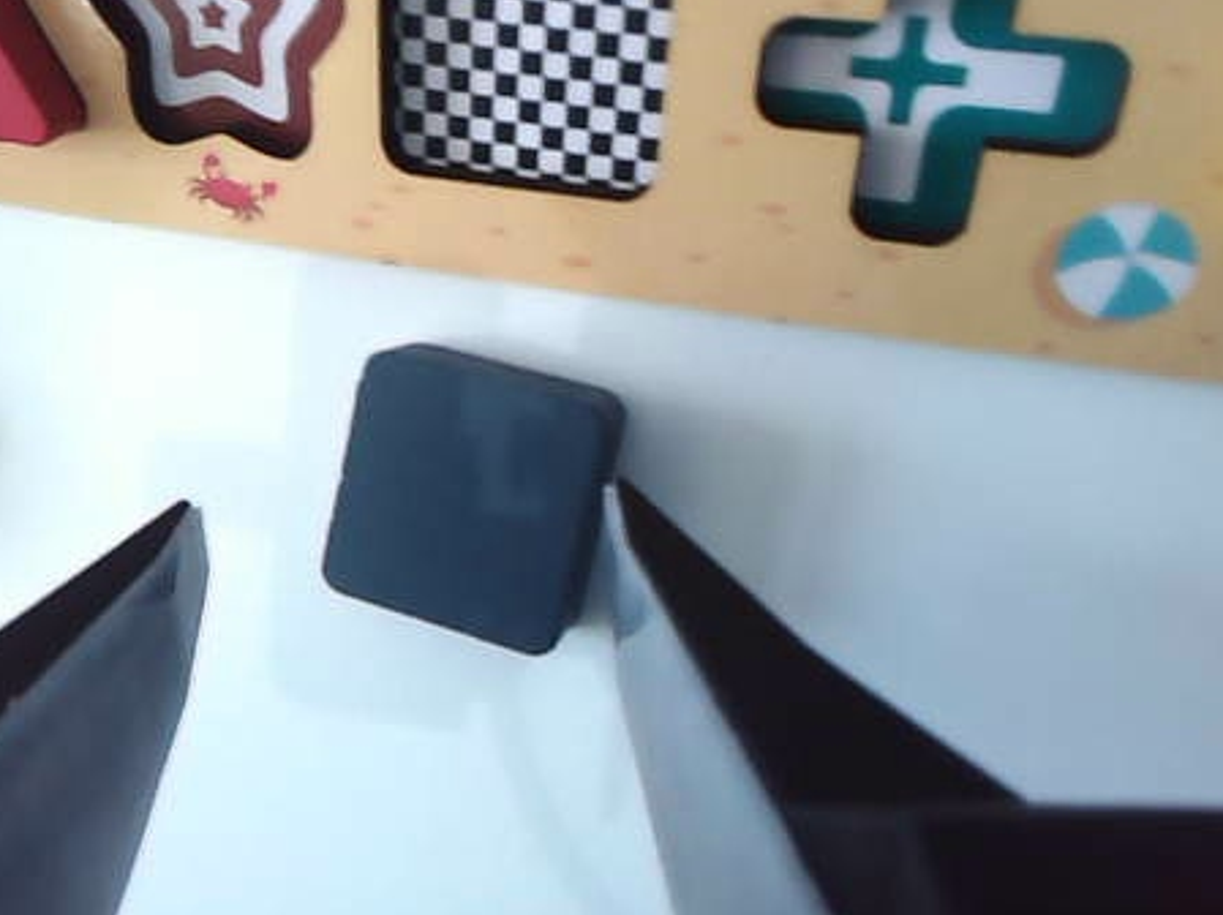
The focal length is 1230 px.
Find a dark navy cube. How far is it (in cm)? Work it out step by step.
Position in the image: (480, 461)
Opposite edges: (438, 621), (502, 365)
Apparent size = sqrt((502 - 438)^2 + (621 - 365)^2) = 264 px
True size ≈ 3.3 cm
Distance from the camera = focal length * true size / apparent size = 1230 * 3.3 / 264 = 15.4 cm
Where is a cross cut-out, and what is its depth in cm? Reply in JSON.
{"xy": [935, 80], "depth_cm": 12.8}
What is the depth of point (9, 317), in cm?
18.2
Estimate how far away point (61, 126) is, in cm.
15.8
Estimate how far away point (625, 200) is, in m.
0.14
